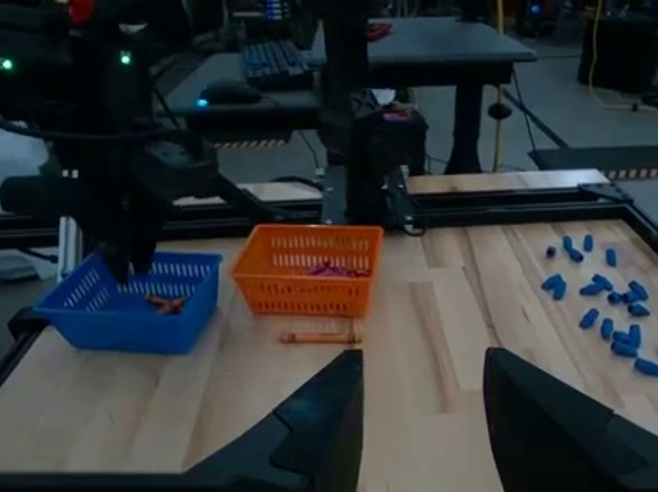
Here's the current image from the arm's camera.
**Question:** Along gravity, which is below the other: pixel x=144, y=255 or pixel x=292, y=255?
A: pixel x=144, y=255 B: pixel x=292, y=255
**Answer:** B

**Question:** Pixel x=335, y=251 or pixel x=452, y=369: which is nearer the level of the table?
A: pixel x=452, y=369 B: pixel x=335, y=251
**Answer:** A

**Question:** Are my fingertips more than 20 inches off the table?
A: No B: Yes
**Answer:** A

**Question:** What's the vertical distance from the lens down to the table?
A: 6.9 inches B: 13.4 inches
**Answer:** B

